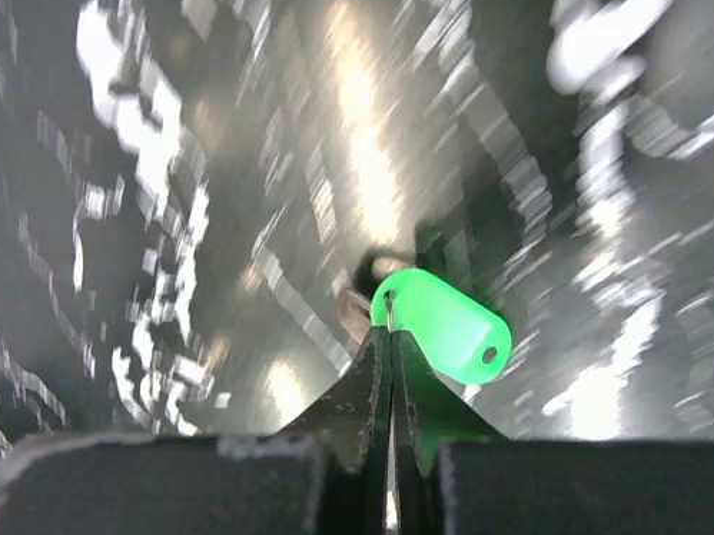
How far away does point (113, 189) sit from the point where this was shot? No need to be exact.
Its depth is about 0.18m.

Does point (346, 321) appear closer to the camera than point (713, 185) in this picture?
no

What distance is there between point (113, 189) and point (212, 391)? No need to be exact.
I get 0.08m.

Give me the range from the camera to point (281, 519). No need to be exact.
0.03m, roughly.

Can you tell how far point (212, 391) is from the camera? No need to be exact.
Close to 0.22m.

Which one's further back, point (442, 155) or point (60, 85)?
Point (60, 85).

